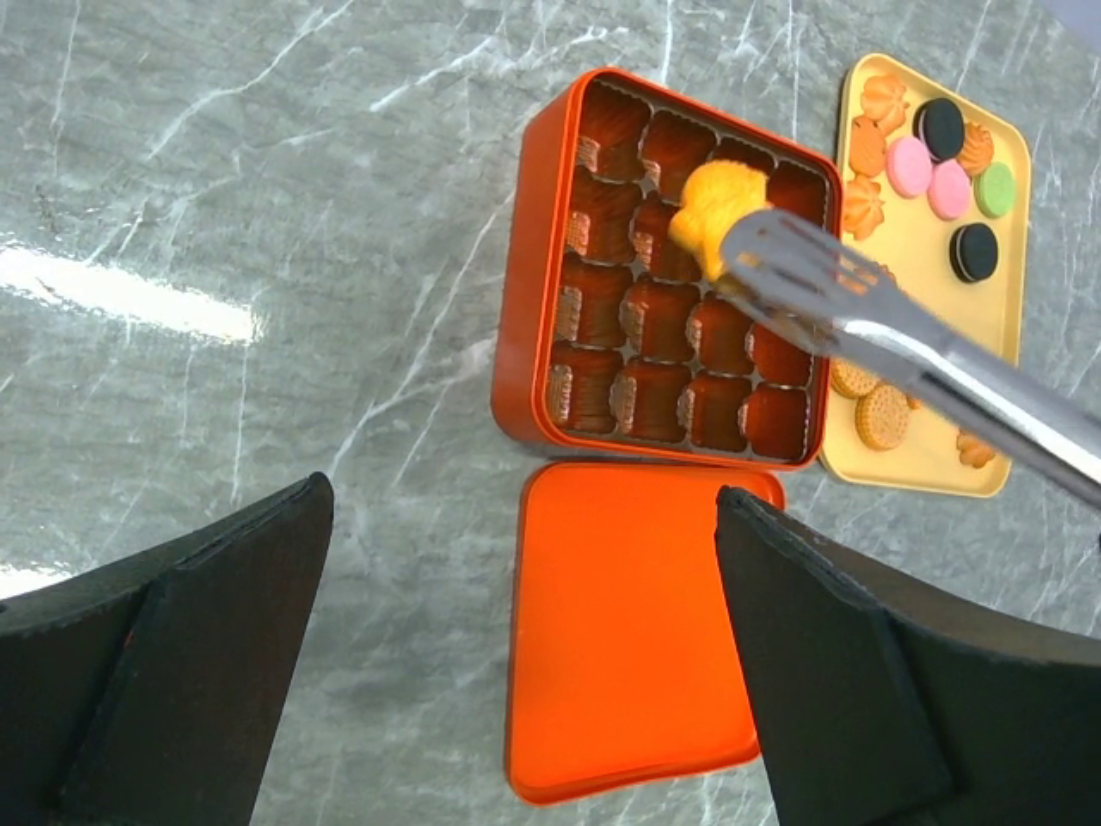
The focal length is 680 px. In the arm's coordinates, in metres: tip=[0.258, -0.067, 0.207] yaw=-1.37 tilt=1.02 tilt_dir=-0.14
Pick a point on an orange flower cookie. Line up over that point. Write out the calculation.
Orange flower cookie: at (862, 215)
Going straight down, the gripper lands at: (345, 470)
Offset right in the image ≈ 0.345 m
Offset up in the image ≈ 0.178 m
Image right, in the arm's axes = (cos(yaw), sin(yaw)) = (cos(-1.37), sin(-1.37)) = (0.199, -0.980)
Image up, in the arm's axes = (-sin(yaw), cos(yaw)) = (0.980, 0.199)
Move = offset right × image right + offset up × image up = 0.345 × (0.199, -0.980) + 0.178 × (0.980, 0.199) = (0.243, -0.303) m
Goal = tip + move = (0.258, -0.067) + (0.243, -0.303) = (0.501, -0.370) m
Distance to move = √(0.243² + (-0.303)²) = 0.388 m
Already lined up (within 0.02 m)? 0.388 ≥ 0.02, so no
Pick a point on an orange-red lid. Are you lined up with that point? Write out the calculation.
Orange-red lid: at (628, 689)
Going straight down, the gripper lands at: (345, 470)
Offset right in the image ≈ 0.165 m
Offset up in the image ≈ -0.130 m
Image right, in the arm's axes = (cos(yaw), sin(yaw)) = (cos(-1.37), sin(-1.37)) = (0.199, -0.980)
Image up, in the arm's axes = (-sin(yaw), cos(yaw)) = (0.980, 0.199)
Move = offset right × image right + offset up × image up = 0.165 × (0.199, -0.980) + (-0.130) × (0.980, 0.199) = (-0.095, -0.188) m
Goal = tip + move = (0.258, -0.067) + (-0.095, -0.188) = (0.163, -0.255) m
Distance to move = √((-0.095)² + (-0.188)²) = 0.211 m
Lined up (within 0.02 m)? 0.211 ≥ 0.02, so no
